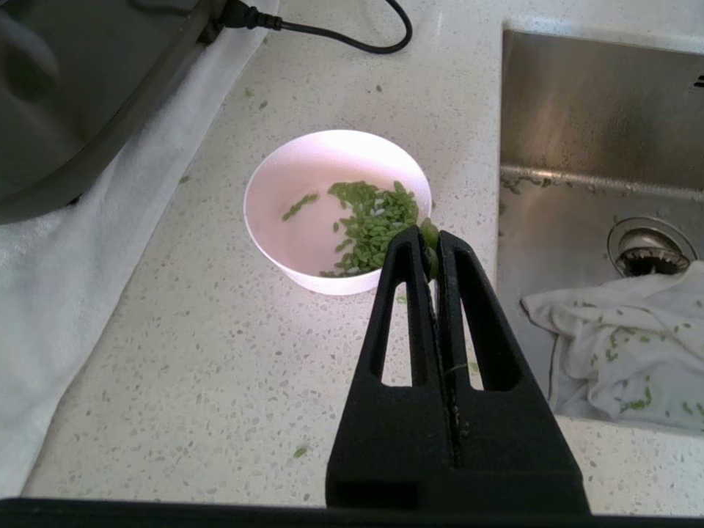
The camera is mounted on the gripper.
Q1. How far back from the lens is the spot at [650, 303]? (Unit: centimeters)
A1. 49.3

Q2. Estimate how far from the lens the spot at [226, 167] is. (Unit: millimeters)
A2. 373

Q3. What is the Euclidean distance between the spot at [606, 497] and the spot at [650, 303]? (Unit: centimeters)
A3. 32.2

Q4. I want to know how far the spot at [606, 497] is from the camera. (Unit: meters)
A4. 0.245

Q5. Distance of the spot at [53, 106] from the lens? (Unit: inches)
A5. 10.1

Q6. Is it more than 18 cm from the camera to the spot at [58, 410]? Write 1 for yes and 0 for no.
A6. 1

